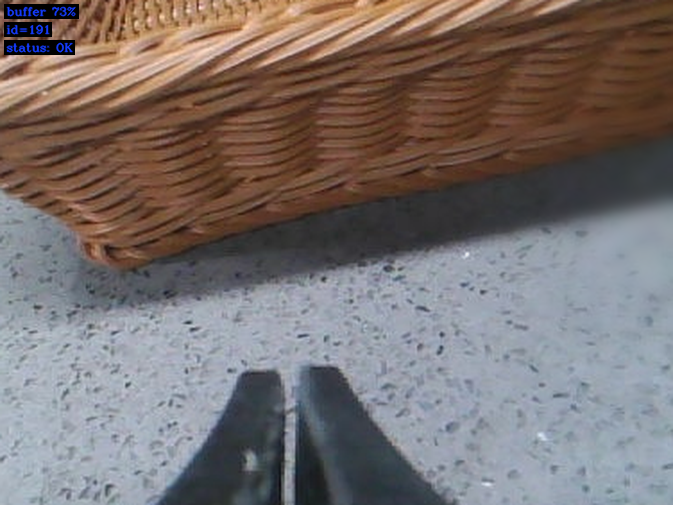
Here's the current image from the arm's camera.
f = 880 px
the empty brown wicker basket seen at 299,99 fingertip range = 90 millimeters
